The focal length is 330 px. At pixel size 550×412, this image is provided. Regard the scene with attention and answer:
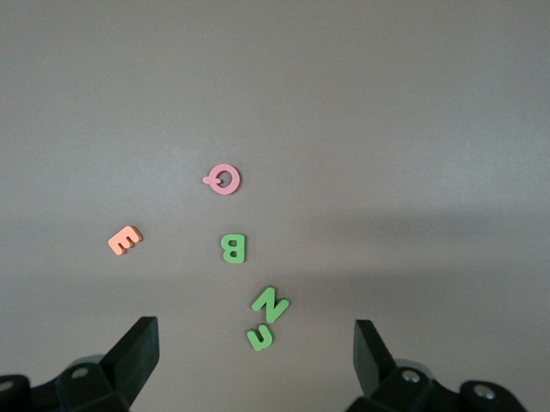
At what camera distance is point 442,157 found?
1.168ft

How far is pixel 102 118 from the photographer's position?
36.3 cm

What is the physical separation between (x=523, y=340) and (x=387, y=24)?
0.374 metres

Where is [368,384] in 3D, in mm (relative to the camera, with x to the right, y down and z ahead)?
(34, 67, 126)

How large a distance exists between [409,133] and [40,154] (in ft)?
1.327

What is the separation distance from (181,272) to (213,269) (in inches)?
1.40

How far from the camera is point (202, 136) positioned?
36.1 cm

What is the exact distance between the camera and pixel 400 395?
0.314 ft

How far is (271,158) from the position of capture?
36.0 centimetres

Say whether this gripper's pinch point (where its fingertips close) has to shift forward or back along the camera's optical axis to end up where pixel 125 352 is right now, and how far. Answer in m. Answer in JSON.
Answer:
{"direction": "back", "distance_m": 0.046}

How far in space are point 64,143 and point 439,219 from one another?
16.47 inches

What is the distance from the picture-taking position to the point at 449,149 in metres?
0.356

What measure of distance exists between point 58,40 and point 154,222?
225 millimetres

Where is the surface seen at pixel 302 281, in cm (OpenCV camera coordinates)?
(2.7, 7.8, 36.5)

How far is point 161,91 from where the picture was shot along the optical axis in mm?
360

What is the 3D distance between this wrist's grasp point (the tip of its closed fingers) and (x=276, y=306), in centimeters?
19.8

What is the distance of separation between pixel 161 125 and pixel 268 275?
0.200 m

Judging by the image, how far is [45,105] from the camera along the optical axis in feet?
1.192

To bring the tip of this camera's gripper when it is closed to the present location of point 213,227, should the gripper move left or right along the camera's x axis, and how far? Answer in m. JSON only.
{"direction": "left", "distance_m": 0.060}

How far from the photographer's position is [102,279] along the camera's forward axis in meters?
0.369

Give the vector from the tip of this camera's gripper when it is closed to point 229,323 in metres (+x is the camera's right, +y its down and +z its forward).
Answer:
(-0.044, 0.064, 0.204)

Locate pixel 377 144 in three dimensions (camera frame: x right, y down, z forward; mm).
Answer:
(107, -70, 357)
